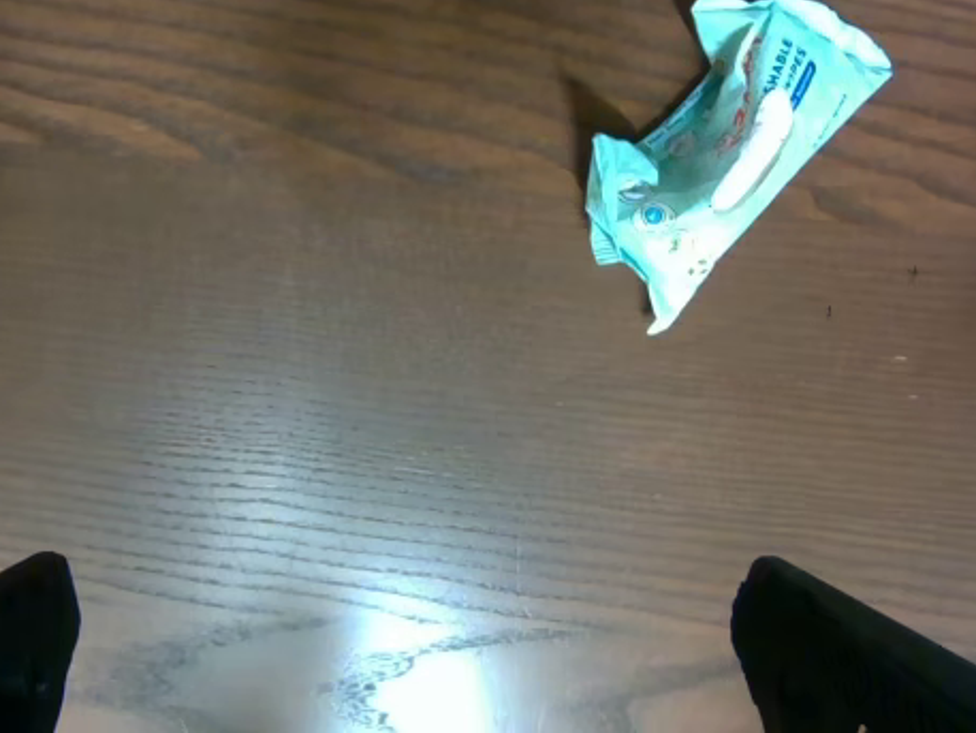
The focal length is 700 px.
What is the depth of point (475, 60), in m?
0.264
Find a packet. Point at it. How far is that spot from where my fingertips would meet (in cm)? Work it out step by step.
Where the fingertips would meet: pixel (394, 595), depth ~ 9.5 cm
Packet: pixel (682, 189), depth ~ 23.9 cm
Forward = object depth - fingertip depth = 23.9 - 9.5 = 14.4 cm
Right of the fingertips ~ 9.8 cm
Down from the fingertips ~ -8.9 cm
Distance = sqrt(forward**2 + right**2 + down**2) = sqrt(14.4**2 + 9.8**2 + (-8.9)**2) = 19.6 cm
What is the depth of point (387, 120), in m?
0.266
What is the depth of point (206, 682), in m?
0.292
